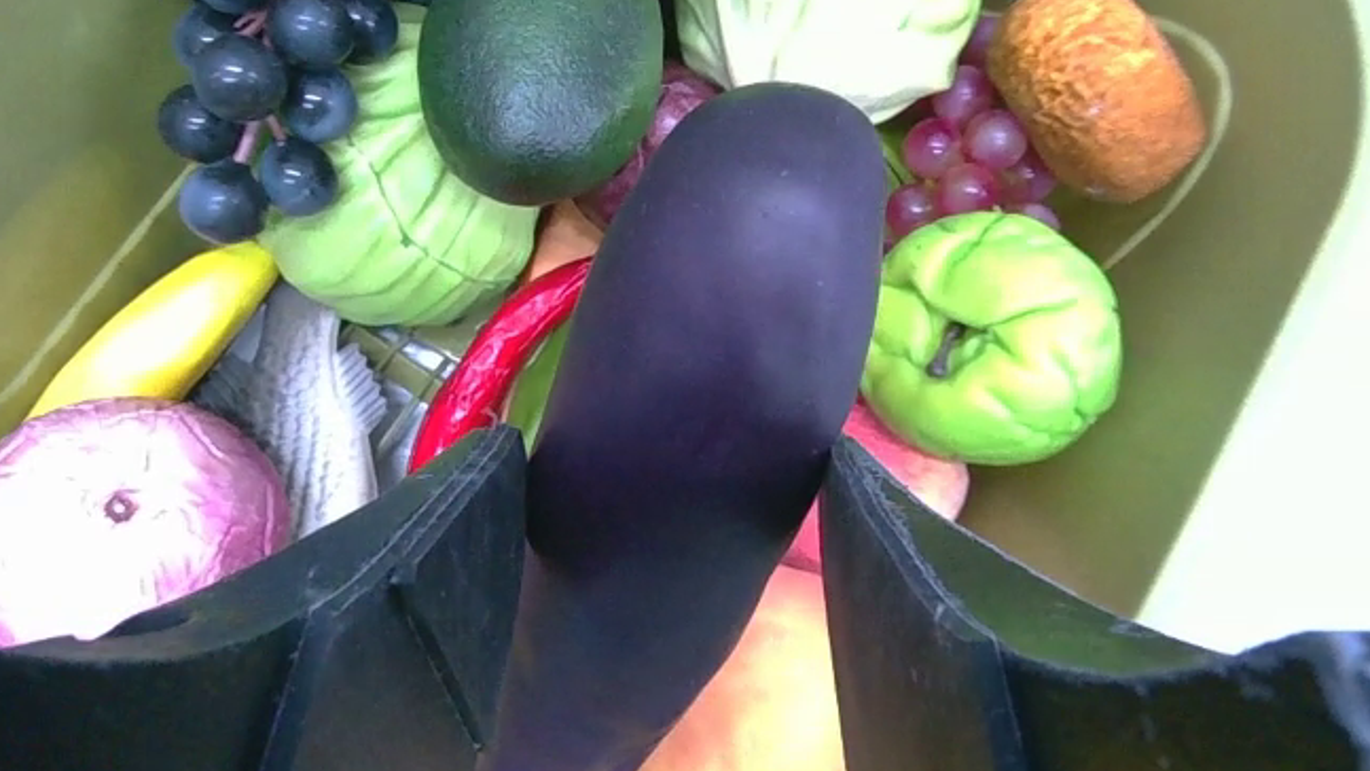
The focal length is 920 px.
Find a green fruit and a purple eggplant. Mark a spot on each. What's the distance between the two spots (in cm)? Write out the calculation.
Green fruit: at (996, 352), depth ≈ 21.5 cm
Purple eggplant: at (710, 369), depth ≈ 11.5 cm
Difference across the image ≈ 6.8 cm
Depth difference = 21.5 − 11.5 = 10.0 cm
Total distance = √(difference across the image² + depth difference²) = √(6.8² + 10.0²) = 12.1 cm
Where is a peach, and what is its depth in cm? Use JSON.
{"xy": [934, 475], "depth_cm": 25.4}
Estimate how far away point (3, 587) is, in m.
0.211
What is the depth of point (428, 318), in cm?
26.9
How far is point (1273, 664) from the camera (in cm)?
3.2
